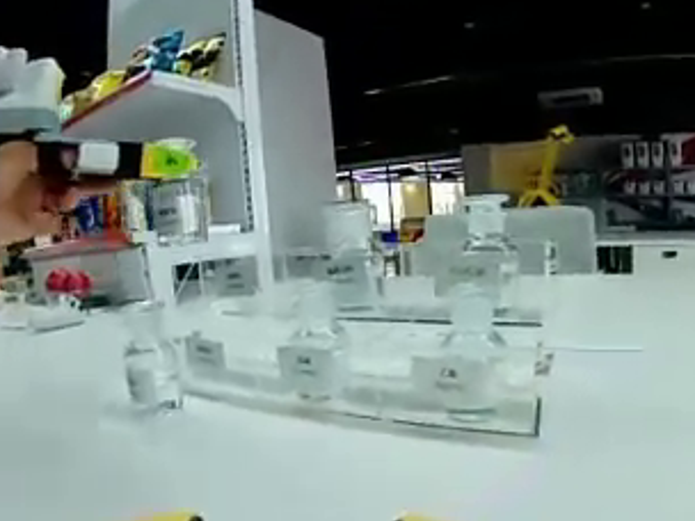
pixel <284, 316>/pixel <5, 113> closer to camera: Pixel <5, 113>
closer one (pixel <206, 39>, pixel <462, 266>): Pixel <462, 266>
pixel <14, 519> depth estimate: 187mm
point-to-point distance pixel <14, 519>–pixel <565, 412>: 362mm
